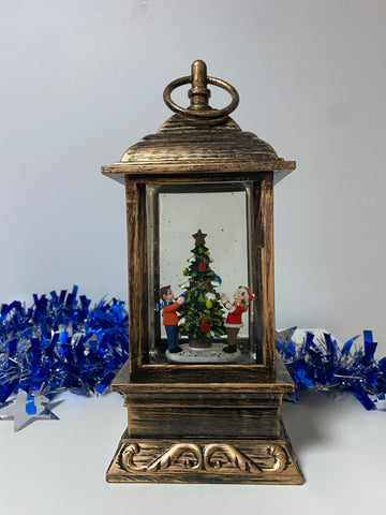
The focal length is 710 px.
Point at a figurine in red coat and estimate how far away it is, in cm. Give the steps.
Pixel: (235, 314)
Opposite edges: (227, 352), (241, 287)
Apparent size = sqrt((241 - 227)^2 + (352 - 287)^2) = 66 px
Actual size ≈ 4.0 cm
Depth = focal length * actual size / apparent size = 710 * 4.0 / 66 = 43.0 cm
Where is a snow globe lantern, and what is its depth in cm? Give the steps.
Pixel: (202, 302)
Opposite edges: (198, 60), (205, 482)
Apparent size = sqrt((205 - 198)^2 + (482 - 60)^2) = 422 px
Actual size ≈ 24.7 cm
Depth = focal length * actual size / apparent size = 710 * 24.7 / 422 = 41.6 cm
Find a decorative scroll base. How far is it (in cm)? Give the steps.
Pixel: (205, 461)
Opposite edges: (113, 461), (295, 461)
Apparent size = 295 - 113 = 182 px
Actual size ≈ 10.5 cm
Depth = focal length * actual size / apparent size = 710 * 10.5 / 182 = 41.0 cm
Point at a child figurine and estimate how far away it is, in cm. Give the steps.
Pixel: (169, 317)
Opposite edges: (167, 285), (174, 353)
Apparent size = sqrt((174 - 167)^2 + (353 - 285)^2) = 68 px
Actual size ≈ 4.0 cm
Depth = focal length * actual size / apparent size = 710 * 4.0 / 68 = 41.8 cm
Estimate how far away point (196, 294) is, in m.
0.422
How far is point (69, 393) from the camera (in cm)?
53.8
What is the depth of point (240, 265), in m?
0.419
